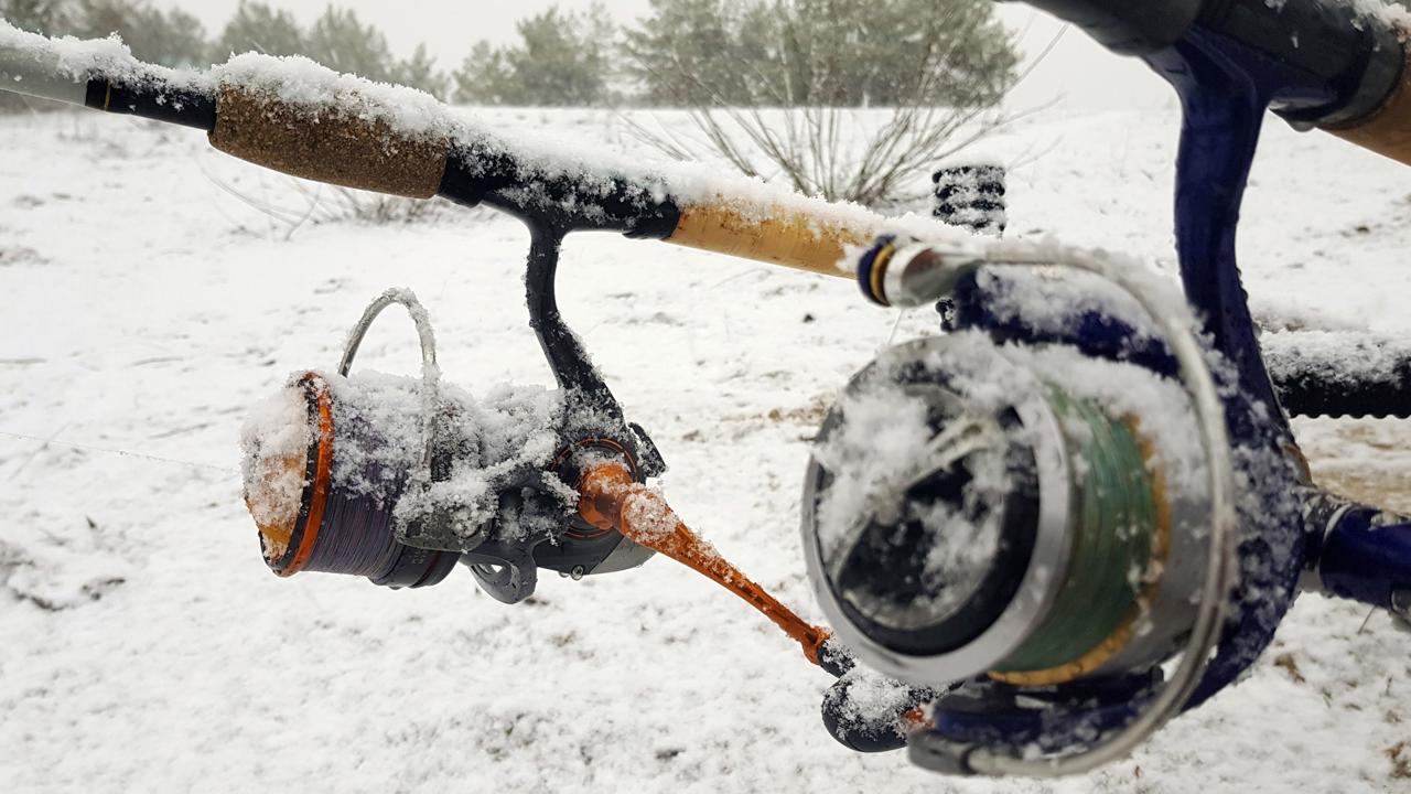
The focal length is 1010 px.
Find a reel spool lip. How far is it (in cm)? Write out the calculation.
Pixel: (1033, 577)
Opposite edges: (906, 678), (1042, 390)
Span in pixels = sqrt((1042 - 906)**2 + (678 - 390)**2) = 318 px
Actual span ~ 4.8 cm
Depth = focal length * actual span / span in pixels = 1010 * 4.8 / 318 = 15.2 cm
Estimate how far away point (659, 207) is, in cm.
29.0
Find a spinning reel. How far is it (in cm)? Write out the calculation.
Pixel: (439, 478)
Opposite edges: (245, 467), (656, 475)
Span in pixels = sqrt((656 - 245)**2 + (475 - 467)**2) = 411 px
Actual span ~ 11.0 cm
Depth = focal length * actual span / span in pixels = 1010 * 11.0 / 411 = 27.0 cm
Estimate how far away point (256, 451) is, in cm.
26.3
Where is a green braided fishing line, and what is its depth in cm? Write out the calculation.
Pixel: (1095, 537)
Opposite edges: (1073, 662), (1115, 421)
Span in pixels = sqrt((1115 - 1073)**2 + (662 - 421)**2) = 245 px
Actual span ~ 3.8 cm
Depth = focal length * actual span / span in pixels = 1010 * 3.8 / 245 = 15.7 cm
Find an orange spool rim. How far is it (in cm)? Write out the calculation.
Pixel: (312, 478)
Opposite edges: (297, 572), (325, 381)
Span in pixels = sqrt((325 - 297)**2 + (572 - 381)**2) = 193 px
Actual span ~ 4.9 cm
Depth = focal length * actual span / span in pixels = 1010 * 4.9 / 193 = 25.6 cm
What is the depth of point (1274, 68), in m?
0.209
